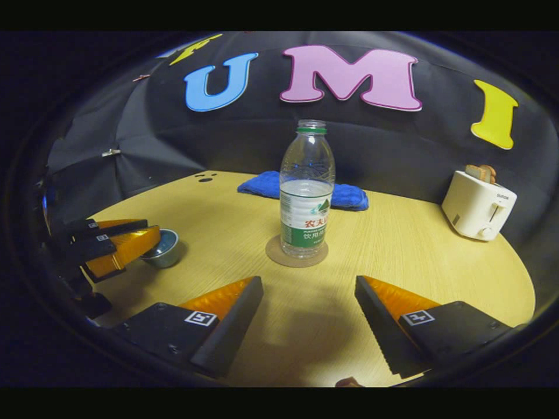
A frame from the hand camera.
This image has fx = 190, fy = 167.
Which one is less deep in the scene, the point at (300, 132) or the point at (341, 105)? point at (300, 132)
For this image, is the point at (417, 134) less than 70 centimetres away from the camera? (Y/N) Y
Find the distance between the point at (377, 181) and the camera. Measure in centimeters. 49.2
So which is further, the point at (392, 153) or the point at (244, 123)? point at (244, 123)
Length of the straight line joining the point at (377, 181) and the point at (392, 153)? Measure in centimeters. 10.6
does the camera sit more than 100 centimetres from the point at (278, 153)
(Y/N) N
